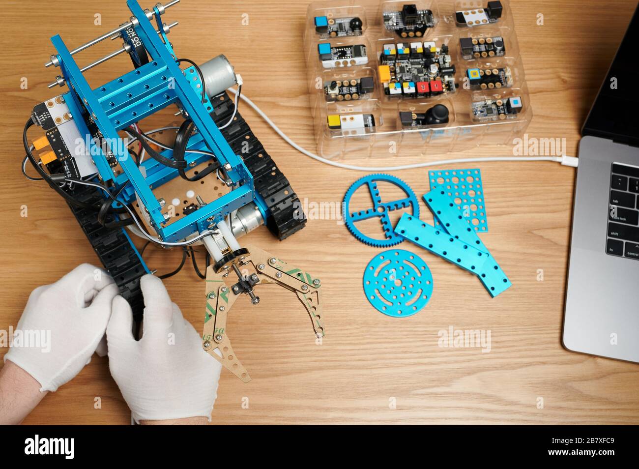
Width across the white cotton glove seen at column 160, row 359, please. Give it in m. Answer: 0.097 m
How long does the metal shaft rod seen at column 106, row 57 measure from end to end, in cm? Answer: 14.0 cm
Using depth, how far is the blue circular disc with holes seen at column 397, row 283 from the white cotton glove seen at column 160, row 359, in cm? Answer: 27.1 cm
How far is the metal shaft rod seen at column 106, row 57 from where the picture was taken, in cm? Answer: 79.5 cm
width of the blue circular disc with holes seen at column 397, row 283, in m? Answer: 0.073 m
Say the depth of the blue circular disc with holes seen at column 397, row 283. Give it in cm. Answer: 91.0 cm
